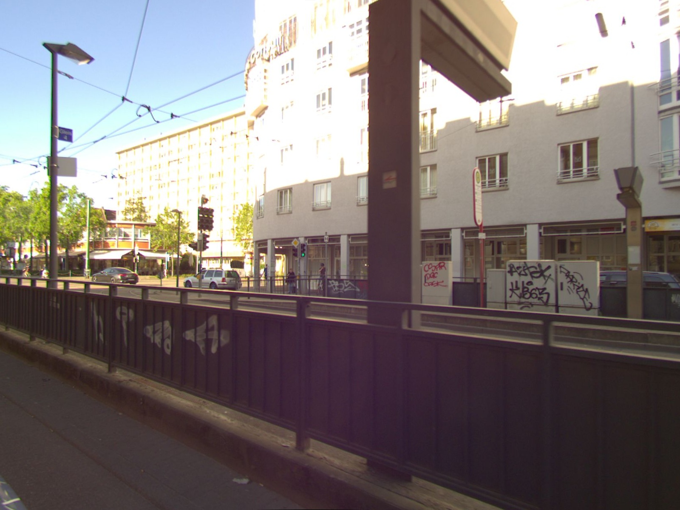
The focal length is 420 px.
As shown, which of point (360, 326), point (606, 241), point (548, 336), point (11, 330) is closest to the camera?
point (11, 330)

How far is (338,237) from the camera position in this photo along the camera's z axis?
80.3 ft

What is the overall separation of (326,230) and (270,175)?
6432 millimetres

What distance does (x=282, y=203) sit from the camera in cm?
2780

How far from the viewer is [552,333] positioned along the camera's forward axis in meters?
9.33

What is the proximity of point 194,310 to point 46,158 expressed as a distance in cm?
1063

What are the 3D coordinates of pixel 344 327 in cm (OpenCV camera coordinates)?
(11, 189, 1137)

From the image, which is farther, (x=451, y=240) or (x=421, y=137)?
(x=451, y=240)

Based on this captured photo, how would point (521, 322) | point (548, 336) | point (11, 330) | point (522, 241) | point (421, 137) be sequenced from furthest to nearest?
point (522, 241)
point (521, 322)
point (548, 336)
point (11, 330)
point (421, 137)

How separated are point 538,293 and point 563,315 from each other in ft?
2.72

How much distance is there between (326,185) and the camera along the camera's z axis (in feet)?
83.1

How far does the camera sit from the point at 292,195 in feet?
88.0

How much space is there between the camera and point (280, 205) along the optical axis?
28046 millimetres

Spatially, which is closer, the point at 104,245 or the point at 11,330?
the point at 11,330

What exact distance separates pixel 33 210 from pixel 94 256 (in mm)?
18044

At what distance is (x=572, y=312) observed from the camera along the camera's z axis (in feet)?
34.6

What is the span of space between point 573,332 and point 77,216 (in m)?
68.2

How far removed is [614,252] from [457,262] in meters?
6.49

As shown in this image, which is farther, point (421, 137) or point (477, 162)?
point (477, 162)

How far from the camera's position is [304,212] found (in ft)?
85.8

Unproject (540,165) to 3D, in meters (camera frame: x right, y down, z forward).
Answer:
(8.29, -3.61, 18.19)

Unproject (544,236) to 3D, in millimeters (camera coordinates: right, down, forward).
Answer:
(8439, -766, 18183)

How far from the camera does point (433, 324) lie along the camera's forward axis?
36.2 ft
